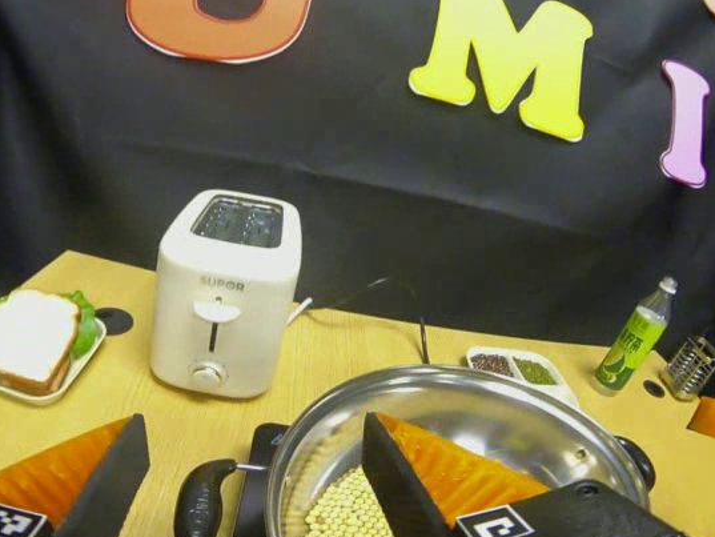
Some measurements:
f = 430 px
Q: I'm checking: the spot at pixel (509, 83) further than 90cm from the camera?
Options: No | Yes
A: No
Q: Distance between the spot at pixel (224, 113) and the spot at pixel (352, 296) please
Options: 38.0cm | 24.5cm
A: 38.0cm
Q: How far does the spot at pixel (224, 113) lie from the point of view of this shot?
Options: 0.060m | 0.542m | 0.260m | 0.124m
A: 0.542m
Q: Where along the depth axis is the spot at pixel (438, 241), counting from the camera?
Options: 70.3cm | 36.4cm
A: 70.3cm
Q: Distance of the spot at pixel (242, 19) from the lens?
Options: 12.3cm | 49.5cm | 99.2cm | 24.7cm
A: 49.5cm
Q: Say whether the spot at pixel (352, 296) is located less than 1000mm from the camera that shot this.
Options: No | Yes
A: Yes
